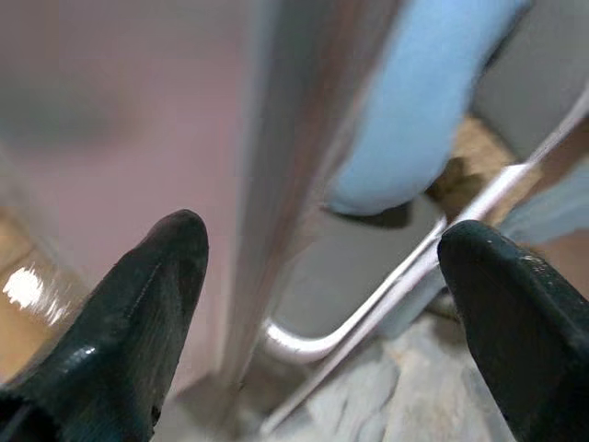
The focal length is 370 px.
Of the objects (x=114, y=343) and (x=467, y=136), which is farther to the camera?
(x=467, y=136)

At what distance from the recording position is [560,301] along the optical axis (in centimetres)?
6.4

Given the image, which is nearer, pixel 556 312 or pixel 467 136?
pixel 556 312

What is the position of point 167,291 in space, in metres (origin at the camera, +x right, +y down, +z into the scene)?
(-0.025, 0.015, 0.073)

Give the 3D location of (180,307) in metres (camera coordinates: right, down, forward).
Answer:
(-0.025, 0.020, 0.081)

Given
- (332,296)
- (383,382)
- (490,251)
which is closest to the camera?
(490,251)

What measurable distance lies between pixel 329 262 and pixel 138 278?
42.6cm

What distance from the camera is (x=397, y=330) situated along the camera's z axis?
2.895 feet

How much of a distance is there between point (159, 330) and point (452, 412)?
36.28 inches

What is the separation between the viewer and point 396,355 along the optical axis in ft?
2.791

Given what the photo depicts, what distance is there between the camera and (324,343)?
0.432 metres

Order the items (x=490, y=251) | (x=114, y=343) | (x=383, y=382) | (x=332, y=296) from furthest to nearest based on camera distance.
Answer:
1. (x=383, y=382)
2. (x=332, y=296)
3. (x=490, y=251)
4. (x=114, y=343)

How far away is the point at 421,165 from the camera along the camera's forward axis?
1.484 feet

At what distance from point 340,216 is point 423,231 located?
130 mm

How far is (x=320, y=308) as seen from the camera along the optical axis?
447 mm

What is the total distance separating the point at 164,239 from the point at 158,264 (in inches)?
0.44

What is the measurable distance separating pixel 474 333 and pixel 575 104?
1.423ft

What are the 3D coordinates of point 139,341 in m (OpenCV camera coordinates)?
(-0.026, 0.021, 0.062)

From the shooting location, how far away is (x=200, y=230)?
0.319 feet

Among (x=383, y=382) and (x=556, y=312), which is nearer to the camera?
(x=556, y=312)

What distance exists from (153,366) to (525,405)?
0.071m

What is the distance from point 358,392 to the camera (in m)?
0.792

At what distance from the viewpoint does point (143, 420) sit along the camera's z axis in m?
0.067
